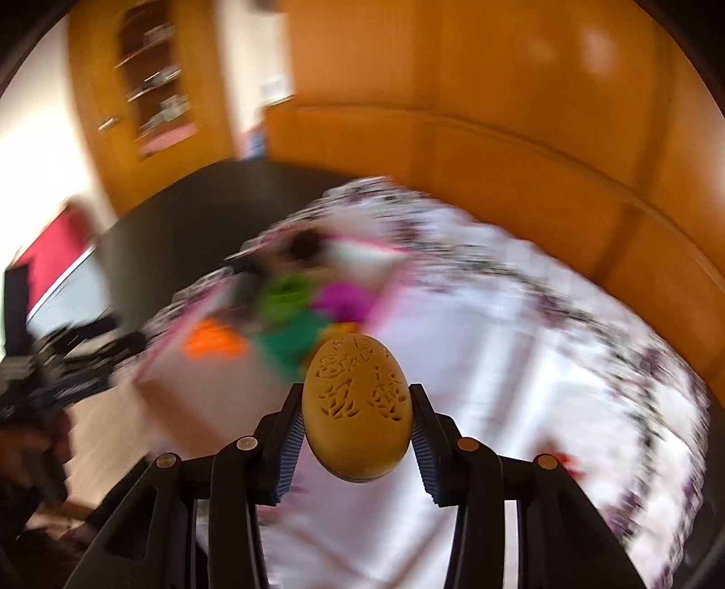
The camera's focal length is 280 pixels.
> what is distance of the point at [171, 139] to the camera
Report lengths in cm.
137.4 centimetres
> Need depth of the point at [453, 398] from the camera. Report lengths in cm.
23.2 centimetres
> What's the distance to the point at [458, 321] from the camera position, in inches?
11.2 inches
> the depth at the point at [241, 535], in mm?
43 millimetres
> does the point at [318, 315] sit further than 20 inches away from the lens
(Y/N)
N
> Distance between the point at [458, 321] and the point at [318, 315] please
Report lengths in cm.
14.8 centimetres
